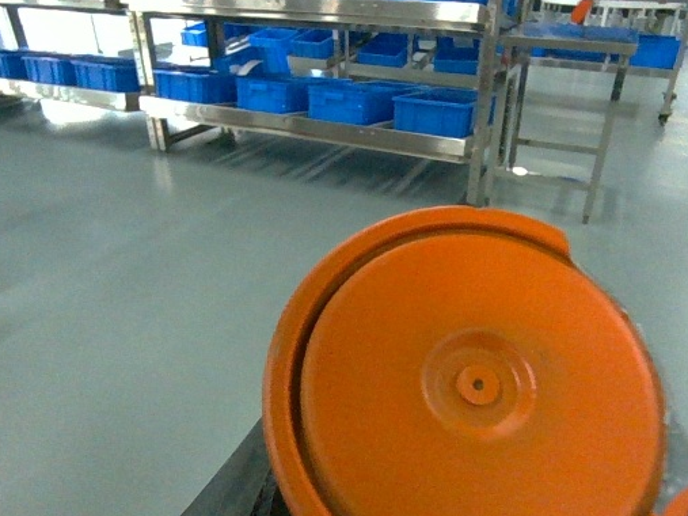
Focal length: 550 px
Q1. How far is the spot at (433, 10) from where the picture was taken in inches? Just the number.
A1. 84

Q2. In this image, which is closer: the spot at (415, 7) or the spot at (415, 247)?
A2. spot at (415, 247)

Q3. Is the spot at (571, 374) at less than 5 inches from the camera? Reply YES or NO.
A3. YES.

